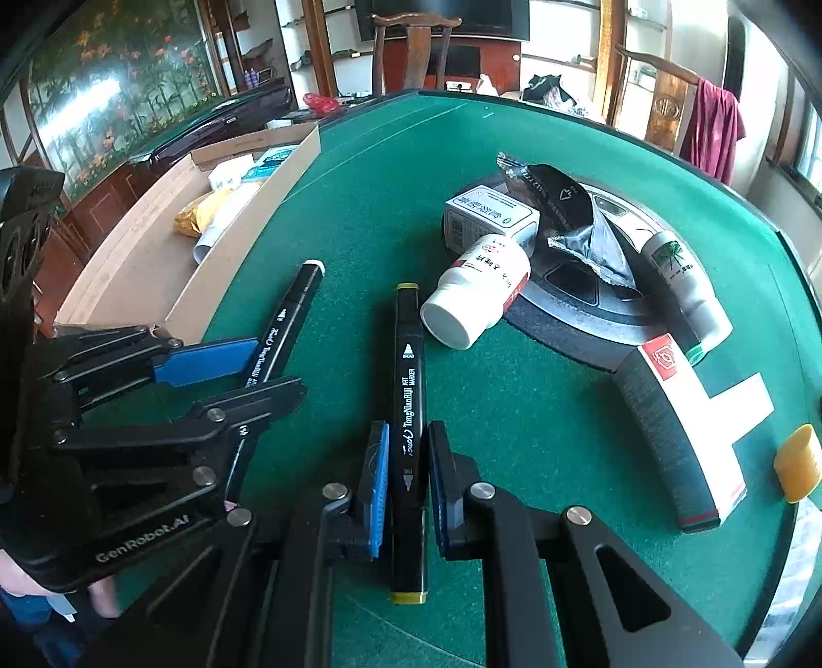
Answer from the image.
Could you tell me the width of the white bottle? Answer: I'd say 1.3 in.
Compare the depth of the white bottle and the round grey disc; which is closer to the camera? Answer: The nearer one is the white bottle.
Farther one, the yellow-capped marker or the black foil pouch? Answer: The black foil pouch.
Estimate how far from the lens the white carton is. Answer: Depth: 6.1 in.
